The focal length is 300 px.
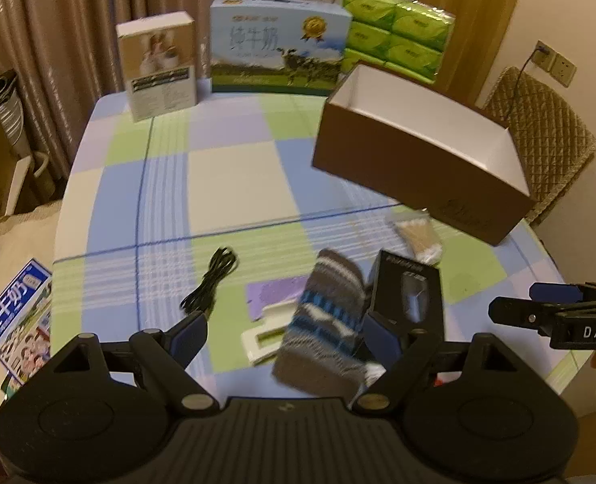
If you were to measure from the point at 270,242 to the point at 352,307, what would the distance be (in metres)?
0.14

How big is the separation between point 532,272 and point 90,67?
1.74 metres

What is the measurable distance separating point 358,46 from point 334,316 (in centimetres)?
67.0

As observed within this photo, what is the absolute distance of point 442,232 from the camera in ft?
1.39

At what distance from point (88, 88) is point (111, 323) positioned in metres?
1.44

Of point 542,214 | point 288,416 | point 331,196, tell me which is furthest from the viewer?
point 542,214

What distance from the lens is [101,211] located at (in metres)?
0.36

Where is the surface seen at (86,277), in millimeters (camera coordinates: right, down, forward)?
(-258, 44, 299)

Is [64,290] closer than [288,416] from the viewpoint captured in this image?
No

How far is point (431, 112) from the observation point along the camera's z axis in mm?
530

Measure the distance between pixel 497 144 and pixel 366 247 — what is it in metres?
0.41

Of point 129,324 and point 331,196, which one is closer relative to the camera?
point 129,324

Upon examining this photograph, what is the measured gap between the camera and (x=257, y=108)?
0.55m

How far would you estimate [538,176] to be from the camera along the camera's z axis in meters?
0.71

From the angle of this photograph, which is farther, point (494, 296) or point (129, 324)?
point (494, 296)

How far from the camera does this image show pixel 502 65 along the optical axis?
0.76 meters

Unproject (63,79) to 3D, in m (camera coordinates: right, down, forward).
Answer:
(-1.118, -0.788, 0.947)

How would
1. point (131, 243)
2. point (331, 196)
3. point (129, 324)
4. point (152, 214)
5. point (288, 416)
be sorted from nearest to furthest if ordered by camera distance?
1. point (288, 416)
2. point (129, 324)
3. point (131, 243)
4. point (152, 214)
5. point (331, 196)

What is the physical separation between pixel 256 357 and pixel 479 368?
22.1cm

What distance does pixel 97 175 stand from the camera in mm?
393

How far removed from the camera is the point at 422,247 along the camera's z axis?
374 mm

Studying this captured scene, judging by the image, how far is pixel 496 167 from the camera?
49.7 cm

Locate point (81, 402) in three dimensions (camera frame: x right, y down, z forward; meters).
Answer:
(-0.050, 0.037, 0.048)
